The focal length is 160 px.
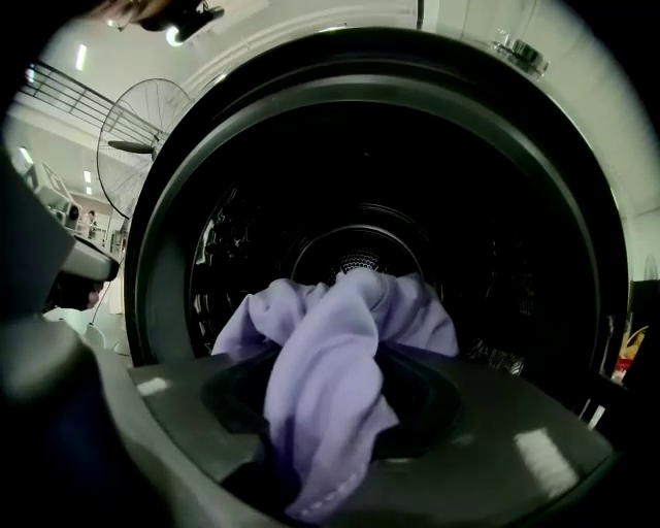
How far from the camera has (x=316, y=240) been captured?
53.5cm

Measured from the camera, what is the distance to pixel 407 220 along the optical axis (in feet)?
1.49

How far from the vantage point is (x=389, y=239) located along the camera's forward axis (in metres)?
0.49

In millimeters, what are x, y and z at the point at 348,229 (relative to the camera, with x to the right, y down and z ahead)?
(65, -123, 519)

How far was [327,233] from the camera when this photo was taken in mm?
529

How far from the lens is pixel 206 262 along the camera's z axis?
28.9cm

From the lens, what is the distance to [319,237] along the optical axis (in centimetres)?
53.2

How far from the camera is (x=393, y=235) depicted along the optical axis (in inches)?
19.19

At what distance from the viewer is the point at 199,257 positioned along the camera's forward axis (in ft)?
0.88

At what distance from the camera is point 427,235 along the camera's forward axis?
43.4 cm
